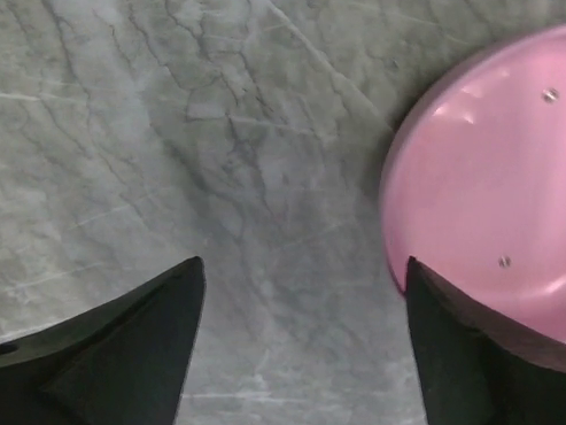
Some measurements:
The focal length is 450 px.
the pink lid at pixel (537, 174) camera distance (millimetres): 152
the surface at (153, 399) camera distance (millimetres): 101
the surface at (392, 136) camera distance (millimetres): 147
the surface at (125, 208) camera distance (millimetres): 156
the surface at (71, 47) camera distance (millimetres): 122
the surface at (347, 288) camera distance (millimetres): 193
